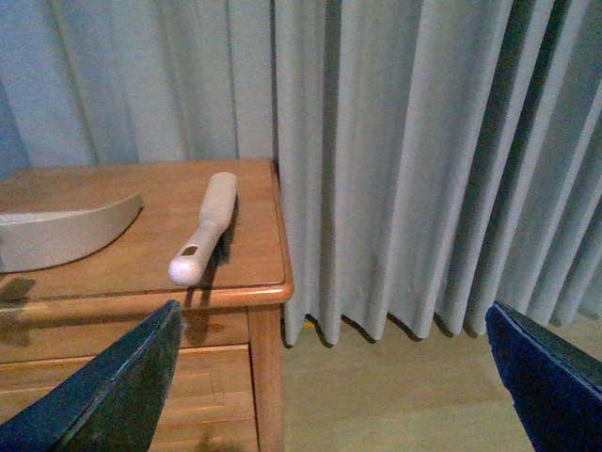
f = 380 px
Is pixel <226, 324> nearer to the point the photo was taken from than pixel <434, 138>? yes
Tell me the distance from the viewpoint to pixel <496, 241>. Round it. 94 cm
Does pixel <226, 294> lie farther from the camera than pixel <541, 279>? no
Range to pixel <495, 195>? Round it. 85 cm
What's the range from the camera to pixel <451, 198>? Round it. 83 cm
